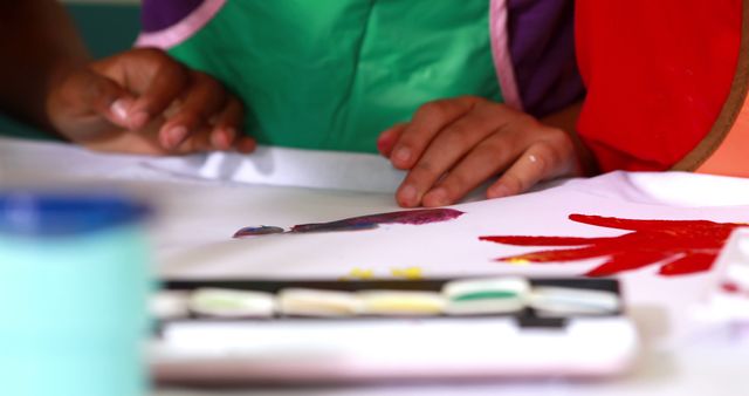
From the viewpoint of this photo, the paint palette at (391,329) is 67.1 centimetres away.
